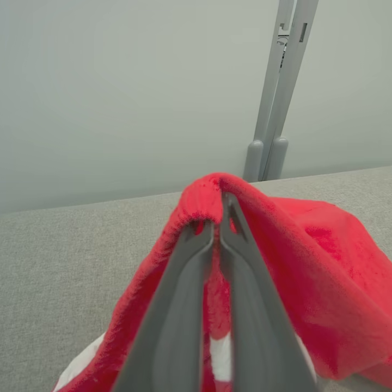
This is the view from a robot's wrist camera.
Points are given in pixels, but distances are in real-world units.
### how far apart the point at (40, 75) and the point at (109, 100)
Approximately 12.1 cm

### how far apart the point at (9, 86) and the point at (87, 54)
Approximately 15.4 cm

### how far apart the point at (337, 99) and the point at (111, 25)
Approximately 51.4 cm

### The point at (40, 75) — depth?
Approximately 46.7 cm

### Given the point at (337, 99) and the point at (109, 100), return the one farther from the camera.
The point at (337, 99)

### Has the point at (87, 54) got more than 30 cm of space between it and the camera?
Yes

